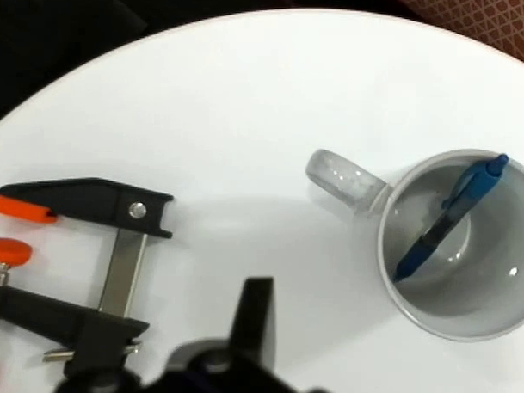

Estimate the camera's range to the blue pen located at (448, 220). 31.3 cm
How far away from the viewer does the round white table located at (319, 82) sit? 40.3 cm
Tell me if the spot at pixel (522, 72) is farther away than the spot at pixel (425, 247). Yes
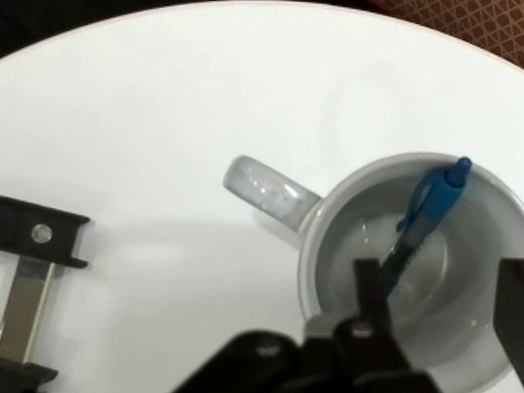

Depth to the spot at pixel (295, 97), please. 34.0 cm
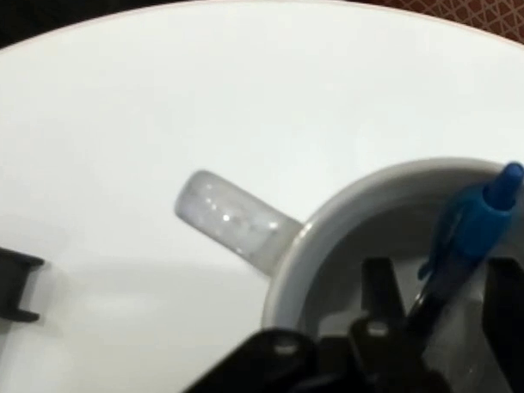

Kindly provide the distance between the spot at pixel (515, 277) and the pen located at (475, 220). 2.1 cm
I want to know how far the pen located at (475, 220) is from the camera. 13.9 cm
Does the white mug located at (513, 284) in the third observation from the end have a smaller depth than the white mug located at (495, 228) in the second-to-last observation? No
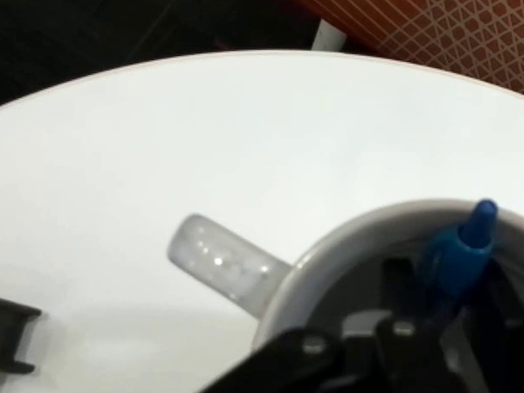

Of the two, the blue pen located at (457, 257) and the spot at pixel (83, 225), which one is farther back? The spot at pixel (83, 225)
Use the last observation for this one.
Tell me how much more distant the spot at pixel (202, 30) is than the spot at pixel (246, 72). 81.0 cm
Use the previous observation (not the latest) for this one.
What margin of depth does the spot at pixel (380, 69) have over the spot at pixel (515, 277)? 12.4 cm
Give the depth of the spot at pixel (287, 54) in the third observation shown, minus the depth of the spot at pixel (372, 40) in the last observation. -36.1 cm
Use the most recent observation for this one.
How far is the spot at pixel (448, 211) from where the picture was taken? 14.9 cm
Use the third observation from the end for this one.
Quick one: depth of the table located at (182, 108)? 34.3 cm
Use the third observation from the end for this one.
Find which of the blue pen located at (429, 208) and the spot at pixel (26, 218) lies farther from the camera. The spot at pixel (26, 218)
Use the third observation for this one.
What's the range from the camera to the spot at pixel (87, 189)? 27.8 cm
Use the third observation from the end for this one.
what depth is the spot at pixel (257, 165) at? 23.4 cm
